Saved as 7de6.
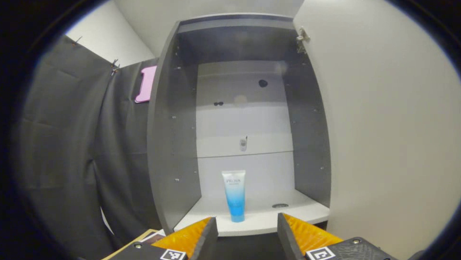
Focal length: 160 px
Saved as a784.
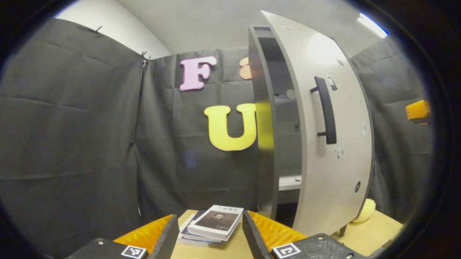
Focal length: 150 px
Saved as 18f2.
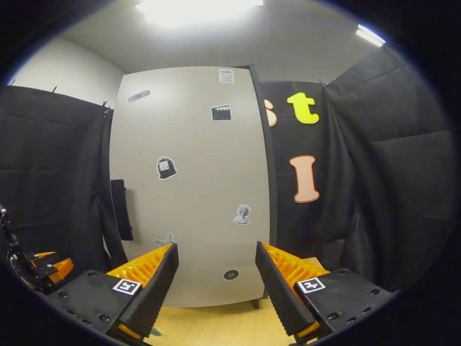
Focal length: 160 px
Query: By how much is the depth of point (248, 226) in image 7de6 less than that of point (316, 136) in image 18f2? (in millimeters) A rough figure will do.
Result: 568 millimeters.
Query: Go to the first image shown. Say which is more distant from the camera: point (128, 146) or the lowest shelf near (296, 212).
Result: Point (128, 146).
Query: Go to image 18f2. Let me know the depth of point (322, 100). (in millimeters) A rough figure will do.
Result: Roughly 844 millimeters.
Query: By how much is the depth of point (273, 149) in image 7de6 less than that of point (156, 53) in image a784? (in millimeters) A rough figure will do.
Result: 168 millimeters.
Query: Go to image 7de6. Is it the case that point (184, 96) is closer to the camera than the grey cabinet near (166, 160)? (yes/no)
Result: No.
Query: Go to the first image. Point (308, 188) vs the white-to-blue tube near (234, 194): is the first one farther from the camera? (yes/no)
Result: Yes.
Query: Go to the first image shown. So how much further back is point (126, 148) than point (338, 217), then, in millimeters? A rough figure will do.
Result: Roughly 649 millimeters.
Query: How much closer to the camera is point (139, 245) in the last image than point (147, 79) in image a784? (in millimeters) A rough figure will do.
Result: 164 millimeters.
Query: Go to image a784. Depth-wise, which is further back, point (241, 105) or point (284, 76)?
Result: Point (241, 105).
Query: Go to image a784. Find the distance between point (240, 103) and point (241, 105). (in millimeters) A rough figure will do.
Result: Roughly 9 millimeters.
